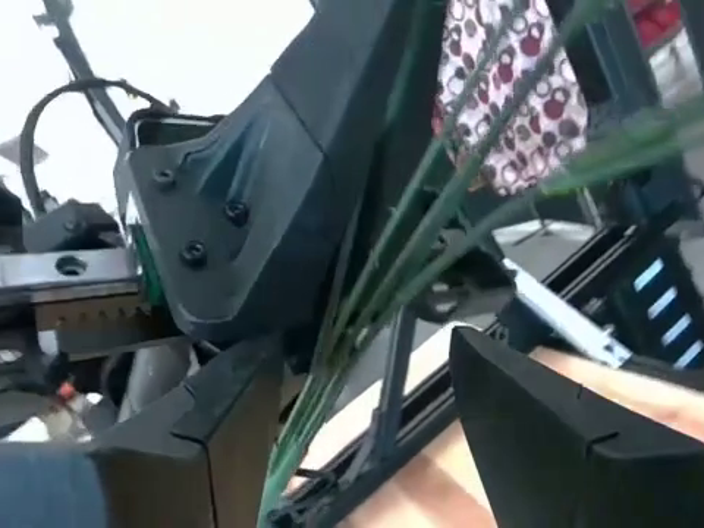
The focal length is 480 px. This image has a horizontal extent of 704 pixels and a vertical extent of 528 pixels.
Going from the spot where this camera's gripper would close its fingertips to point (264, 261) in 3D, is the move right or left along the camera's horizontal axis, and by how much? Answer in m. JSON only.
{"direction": "left", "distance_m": 0.023}

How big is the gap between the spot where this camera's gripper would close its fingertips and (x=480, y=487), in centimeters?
37.2

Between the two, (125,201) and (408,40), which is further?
(125,201)

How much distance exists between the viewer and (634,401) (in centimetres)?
41.0

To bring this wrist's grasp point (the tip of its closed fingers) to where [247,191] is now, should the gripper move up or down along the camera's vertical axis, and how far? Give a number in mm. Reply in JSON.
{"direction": "up", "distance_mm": 36}

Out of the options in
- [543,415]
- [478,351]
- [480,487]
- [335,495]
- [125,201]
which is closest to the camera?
[543,415]

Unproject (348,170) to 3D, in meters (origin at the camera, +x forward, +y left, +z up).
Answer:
(0.095, 0.001, 0.018)

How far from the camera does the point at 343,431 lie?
0.575m

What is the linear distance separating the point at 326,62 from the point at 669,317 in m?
0.649

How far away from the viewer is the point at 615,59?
0.552m

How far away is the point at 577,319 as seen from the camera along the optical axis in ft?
1.593

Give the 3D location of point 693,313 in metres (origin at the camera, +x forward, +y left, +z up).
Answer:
(0.606, -0.422, -0.061)

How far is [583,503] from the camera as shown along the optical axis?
0.204ft

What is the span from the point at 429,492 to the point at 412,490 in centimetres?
2.0

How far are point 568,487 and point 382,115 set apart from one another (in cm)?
6.9

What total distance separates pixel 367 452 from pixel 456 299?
1.289ft

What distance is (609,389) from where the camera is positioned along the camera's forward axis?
436mm

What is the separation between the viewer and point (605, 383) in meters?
0.446

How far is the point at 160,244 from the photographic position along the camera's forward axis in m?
0.098

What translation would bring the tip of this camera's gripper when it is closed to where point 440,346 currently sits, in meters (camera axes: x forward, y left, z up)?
(0.531, -0.113, -0.091)

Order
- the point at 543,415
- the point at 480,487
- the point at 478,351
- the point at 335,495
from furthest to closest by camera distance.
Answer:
the point at 335,495
the point at 480,487
the point at 478,351
the point at 543,415

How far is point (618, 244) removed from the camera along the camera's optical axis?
604mm

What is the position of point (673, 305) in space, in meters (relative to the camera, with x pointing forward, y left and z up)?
(0.597, -0.393, -0.051)

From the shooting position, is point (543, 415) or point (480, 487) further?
point (480, 487)

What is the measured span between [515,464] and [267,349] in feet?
0.154

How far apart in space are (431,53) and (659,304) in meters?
0.622

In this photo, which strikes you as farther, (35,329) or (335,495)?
(335,495)
